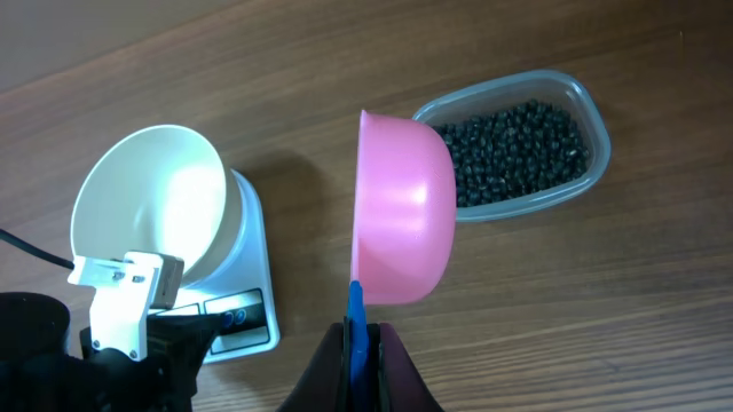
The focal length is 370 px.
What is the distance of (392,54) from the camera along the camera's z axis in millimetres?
453

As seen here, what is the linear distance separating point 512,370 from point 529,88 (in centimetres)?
25.5

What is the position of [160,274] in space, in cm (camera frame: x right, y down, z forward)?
(-15.4, 5.3, 28.2)

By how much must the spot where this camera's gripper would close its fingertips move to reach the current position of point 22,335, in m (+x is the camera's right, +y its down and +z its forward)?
(-0.172, 0.031, 0.092)

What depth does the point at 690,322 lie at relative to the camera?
0.313m

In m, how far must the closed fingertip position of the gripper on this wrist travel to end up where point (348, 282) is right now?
0.296

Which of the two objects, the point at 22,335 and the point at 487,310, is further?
the point at 487,310

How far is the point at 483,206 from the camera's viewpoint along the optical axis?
1.000 ft

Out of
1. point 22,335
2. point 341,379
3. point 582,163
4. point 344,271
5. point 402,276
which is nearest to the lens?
point 341,379

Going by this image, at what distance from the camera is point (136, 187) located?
0.398m

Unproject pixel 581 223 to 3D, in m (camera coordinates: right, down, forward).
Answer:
(0.209, 0.018, 0.353)

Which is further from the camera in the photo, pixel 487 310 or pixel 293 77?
pixel 293 77

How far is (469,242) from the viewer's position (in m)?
0.371

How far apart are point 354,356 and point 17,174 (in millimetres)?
685

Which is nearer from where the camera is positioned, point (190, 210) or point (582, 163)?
point (582, 163)

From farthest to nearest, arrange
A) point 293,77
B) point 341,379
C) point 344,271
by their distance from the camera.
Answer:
point 293,77 → point 344,271 → point 341,379

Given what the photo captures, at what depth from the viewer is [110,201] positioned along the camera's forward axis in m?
0.382

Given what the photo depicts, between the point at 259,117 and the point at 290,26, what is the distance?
5.42 inches

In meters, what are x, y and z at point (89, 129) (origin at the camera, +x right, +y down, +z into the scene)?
(-0.394, -0.109, 0.531)

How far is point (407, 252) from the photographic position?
11.0cm

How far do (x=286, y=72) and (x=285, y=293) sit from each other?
0.280m

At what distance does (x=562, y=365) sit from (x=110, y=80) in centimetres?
68.0

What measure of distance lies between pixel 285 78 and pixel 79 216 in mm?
276

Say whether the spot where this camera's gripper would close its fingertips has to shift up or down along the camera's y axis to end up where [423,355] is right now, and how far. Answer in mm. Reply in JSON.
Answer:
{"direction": "down", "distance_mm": 108}

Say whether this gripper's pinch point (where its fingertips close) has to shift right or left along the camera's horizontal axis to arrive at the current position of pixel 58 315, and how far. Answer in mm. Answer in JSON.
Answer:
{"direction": "left", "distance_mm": 170}

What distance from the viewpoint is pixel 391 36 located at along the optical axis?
1.513 ft

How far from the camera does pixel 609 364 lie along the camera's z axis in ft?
1.041
